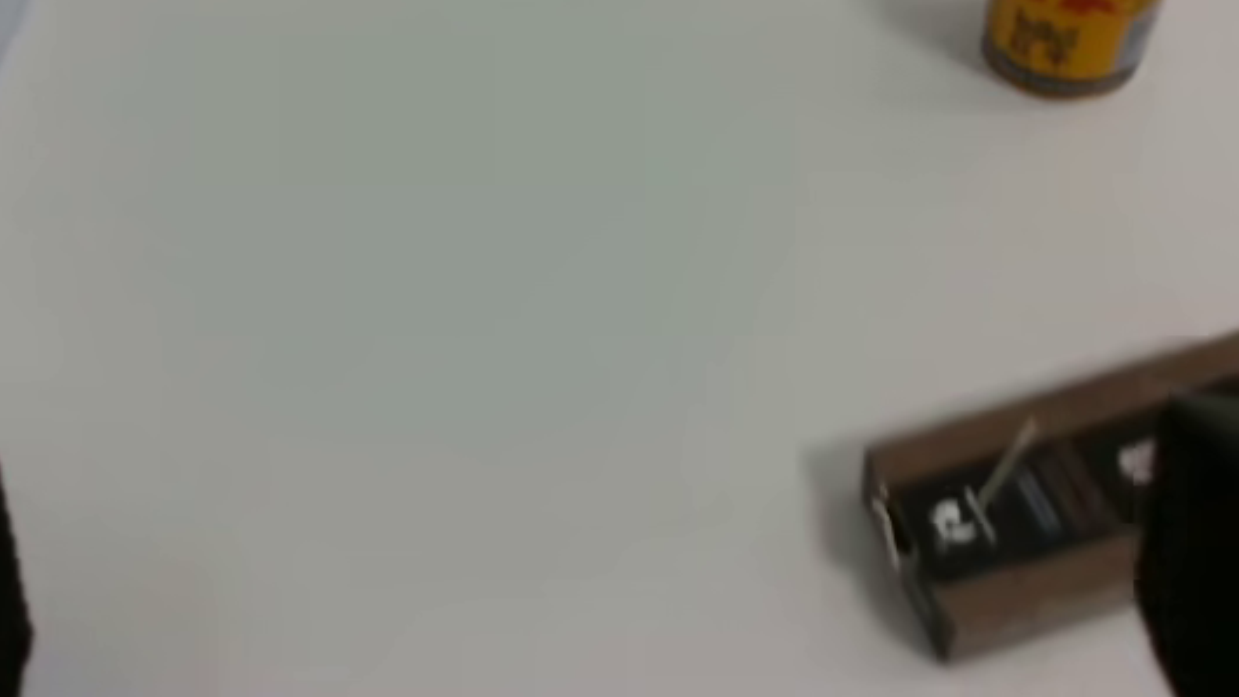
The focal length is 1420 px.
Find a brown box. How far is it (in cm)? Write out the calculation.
Position in the image: (993, 571)
Opposite edges: (1046, 392), (1114, 605)
Size in the image = √((1114 - 1046)² + (605 - 392)²) = 224 px
Real size ≈ 7.5 cm
Depth = focal length · real size / size in the image = 1420 · 7.5 / 224 = 47.5 cm
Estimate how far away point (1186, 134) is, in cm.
58.5
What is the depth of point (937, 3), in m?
0.648
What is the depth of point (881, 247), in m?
0.561
